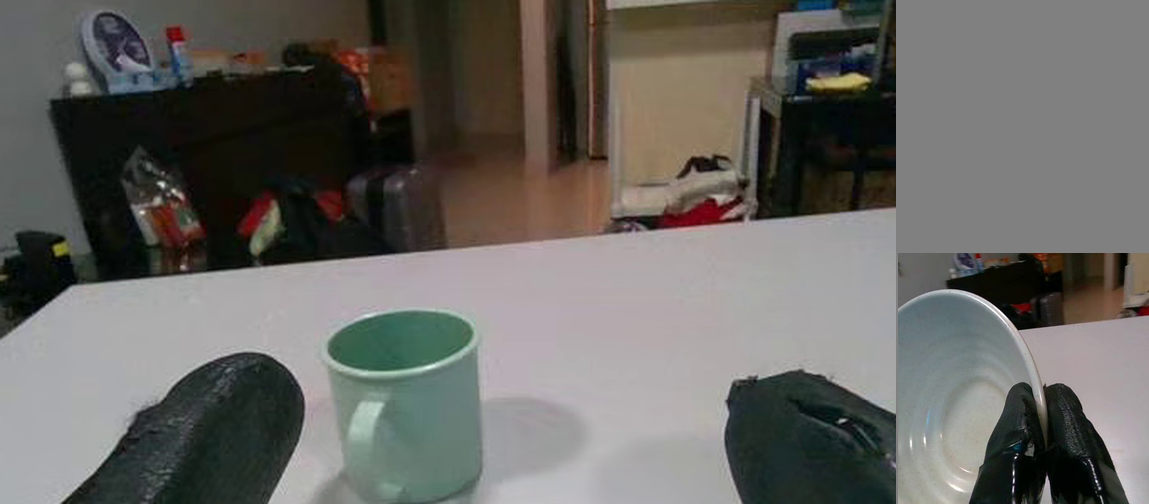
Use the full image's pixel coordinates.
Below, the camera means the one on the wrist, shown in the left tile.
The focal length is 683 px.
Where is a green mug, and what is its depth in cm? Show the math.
Pixel: (402, 409)
Opposite edges: (336, 411), (479, 405)
Apparent span = sqrt((479 - 336)^2 + (411 - 405)^2) = 143 px
Physical span: about 6.9 cm
Depth = focal length * physical span / apparent span = 683 * 6.9 / 143 = 33.0 cm
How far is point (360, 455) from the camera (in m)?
0.318
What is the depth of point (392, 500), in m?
0.340
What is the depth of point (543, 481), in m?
0.355
